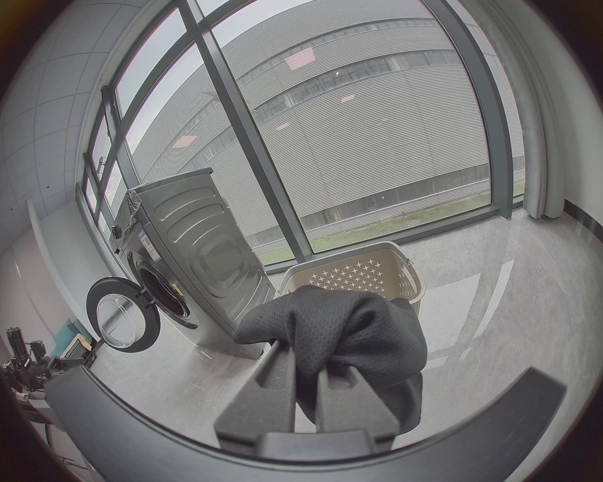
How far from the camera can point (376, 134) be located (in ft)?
2.455

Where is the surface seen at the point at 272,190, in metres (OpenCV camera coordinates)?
(-0.166, -0.286, 0.897)

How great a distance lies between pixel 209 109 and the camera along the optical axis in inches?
30.73

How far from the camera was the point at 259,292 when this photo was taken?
77.2 centimetres

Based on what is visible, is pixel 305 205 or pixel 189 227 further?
pixel 305 205

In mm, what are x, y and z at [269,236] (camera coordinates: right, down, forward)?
(-239, -33, 1199)

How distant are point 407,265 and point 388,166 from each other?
70.7 centimetres

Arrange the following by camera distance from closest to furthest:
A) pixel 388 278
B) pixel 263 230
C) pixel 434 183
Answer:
pixel 388 278 < pixel 434 183 < pixel 263 230

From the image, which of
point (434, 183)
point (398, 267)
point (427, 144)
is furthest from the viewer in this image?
point (434, 183)

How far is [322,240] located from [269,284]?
504 mm

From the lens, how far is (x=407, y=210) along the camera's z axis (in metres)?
0.933

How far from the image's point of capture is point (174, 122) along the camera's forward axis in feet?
2.789

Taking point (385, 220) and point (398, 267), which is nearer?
point (398, 267)

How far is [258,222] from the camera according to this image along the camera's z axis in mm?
1157

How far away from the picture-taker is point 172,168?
3.456ft

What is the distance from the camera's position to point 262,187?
900 millimetres

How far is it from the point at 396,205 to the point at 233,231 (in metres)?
0.955

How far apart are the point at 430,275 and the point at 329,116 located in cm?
97.8

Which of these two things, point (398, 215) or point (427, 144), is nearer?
point (427, 144)

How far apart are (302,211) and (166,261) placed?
839 millimetres

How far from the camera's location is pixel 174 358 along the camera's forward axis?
30.40 inches

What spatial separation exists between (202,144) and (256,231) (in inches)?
29.51

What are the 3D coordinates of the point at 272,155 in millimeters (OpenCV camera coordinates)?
(-186, -532, 935)
